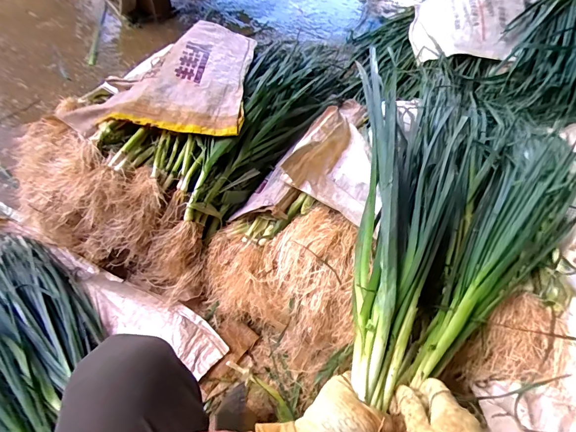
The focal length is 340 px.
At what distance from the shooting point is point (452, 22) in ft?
3.433

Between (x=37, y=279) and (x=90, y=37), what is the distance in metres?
1.142

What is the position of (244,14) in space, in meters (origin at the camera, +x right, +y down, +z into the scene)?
(-0.200, -0.929, 1.581)

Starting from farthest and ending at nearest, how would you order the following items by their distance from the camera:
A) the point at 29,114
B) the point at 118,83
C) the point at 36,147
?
the point at 29,114 > the point at 118,83 > the point at 36,147

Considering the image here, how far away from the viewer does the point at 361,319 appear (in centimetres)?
40.4

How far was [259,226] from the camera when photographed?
0.704m

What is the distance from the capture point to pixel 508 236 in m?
0.523

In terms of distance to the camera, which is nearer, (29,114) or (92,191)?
(92,191)

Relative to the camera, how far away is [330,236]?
22.86 inches

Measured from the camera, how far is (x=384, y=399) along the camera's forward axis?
1.206 ft

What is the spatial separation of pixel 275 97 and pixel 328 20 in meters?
0.994

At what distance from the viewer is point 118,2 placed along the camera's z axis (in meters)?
1.468

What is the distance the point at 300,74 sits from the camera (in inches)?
35.11

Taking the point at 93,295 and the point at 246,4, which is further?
the point at 246,4

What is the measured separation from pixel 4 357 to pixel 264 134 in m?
0.676

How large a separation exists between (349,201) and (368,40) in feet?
3.247

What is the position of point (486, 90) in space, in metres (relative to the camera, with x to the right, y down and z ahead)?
(0.563, -0.356, 0.975)

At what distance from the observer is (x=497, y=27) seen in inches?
39.58

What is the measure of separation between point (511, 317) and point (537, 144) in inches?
16.36

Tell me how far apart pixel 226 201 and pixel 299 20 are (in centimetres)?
121.1

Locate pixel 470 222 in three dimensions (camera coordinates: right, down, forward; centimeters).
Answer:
(30.5, 1.1, 57.4)

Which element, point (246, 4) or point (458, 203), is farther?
point (246, 4)

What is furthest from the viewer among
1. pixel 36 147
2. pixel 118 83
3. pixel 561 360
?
pixel 118 83
